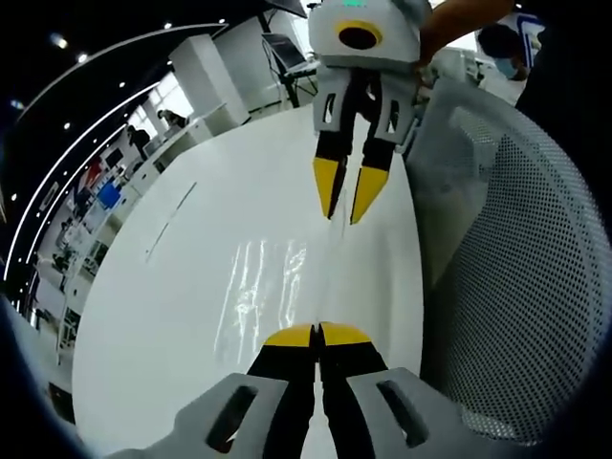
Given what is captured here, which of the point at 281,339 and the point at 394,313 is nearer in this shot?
the point at 281,339

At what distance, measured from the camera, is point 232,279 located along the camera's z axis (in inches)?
10.56

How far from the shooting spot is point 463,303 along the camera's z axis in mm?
147

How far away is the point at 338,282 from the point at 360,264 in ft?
0.108

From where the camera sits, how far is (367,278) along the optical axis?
0.212 m

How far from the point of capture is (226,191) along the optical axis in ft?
1.442

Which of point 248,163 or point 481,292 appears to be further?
point 248,163

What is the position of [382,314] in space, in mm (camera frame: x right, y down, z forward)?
(70, 83, 182)

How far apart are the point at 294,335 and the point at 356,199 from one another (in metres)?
0.105

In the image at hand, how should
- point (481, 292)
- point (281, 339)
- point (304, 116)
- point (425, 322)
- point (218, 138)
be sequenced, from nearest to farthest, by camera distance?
point (281, 339), point (481, 292), point (425, 322), point (304, 116), point (218, 138)

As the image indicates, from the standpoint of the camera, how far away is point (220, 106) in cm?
335.1

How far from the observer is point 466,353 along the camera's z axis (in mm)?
116

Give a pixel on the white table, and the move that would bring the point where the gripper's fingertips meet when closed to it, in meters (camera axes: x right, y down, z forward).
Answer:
[153,316], offset (-0.294, 0.109, 0.143)

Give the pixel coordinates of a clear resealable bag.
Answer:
[260,284]

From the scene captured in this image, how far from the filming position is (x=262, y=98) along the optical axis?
4.253m

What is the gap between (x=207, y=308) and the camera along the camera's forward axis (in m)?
0.248

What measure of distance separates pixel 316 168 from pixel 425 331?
0.186 meters

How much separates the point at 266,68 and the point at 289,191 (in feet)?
16.795

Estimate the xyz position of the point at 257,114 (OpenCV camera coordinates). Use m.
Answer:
(-1.331, -2.848, 4.245)
